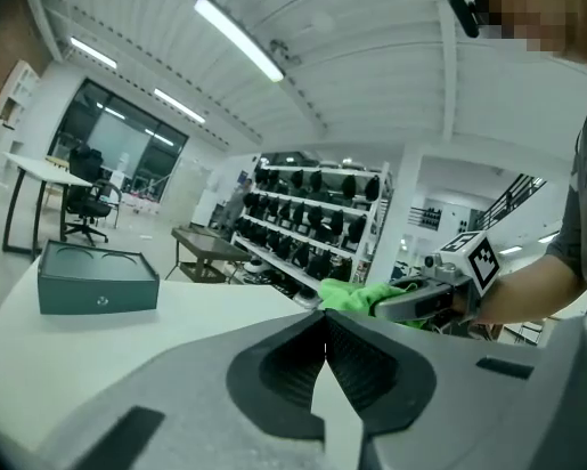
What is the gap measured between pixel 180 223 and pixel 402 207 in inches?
198.18

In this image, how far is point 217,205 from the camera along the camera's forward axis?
4.97 metres

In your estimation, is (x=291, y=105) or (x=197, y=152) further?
(x=197, y=152)

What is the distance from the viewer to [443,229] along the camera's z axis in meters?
5.15

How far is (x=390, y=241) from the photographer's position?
1.74 m

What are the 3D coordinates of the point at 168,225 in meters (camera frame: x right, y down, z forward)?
(-3.296, -0.211, 4.105)

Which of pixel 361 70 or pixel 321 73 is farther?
pixel 321 73

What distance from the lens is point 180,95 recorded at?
2.54 m

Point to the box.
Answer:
(98, 282)

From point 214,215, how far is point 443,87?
18.280 feet

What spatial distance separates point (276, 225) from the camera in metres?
2.31

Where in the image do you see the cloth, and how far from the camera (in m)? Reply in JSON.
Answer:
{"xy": [353, 296], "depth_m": 0.188}

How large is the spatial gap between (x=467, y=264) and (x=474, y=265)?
1.2 cm

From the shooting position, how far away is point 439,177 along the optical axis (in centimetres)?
463.2

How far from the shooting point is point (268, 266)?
245.8 centimetres

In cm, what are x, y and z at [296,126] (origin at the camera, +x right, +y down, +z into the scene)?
(1.6, -198.4, 280.1)

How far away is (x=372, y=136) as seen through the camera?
2068 millimetres

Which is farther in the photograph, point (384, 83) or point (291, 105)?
point (291, 105)

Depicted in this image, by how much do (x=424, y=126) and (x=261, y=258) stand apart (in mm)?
2931
